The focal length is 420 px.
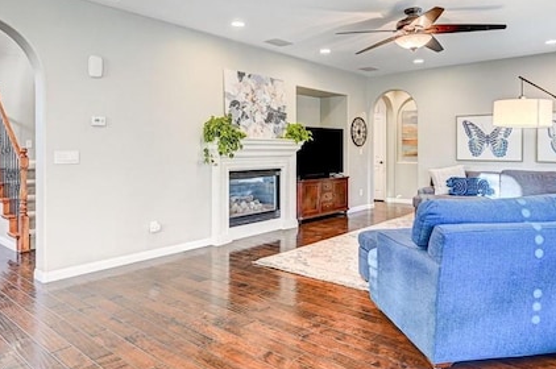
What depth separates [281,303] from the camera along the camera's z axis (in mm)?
3554

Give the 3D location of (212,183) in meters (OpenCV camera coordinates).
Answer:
(-0.86, -0.02, 5.66)

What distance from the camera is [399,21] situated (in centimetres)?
430

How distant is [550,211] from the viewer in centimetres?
251

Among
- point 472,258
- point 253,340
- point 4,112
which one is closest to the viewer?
point 472,258

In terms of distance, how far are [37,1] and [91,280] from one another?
2689 millimetres

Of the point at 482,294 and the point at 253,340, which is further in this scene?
the point at 253,340

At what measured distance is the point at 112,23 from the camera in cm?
448

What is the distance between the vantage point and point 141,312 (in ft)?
11.1

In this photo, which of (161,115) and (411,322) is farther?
(161,115)

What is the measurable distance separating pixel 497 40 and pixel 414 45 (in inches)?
91.7

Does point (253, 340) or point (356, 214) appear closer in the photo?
point (253, 340)

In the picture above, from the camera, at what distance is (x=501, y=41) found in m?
5.78

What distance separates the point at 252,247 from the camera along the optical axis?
555cm

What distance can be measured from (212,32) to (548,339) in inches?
188

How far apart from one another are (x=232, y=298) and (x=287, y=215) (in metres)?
3.23

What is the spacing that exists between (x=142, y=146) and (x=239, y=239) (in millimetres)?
1936

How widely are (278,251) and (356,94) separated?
4372mm

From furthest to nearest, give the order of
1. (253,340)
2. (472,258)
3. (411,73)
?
(411,73)
(253,340)
(472,258)

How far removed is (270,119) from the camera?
646 cm

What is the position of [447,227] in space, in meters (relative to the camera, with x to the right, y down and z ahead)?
(0.93, 0.23, 2.31)

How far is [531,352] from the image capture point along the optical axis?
2.52 metres

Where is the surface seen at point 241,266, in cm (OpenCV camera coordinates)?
(-38, 87, 464)
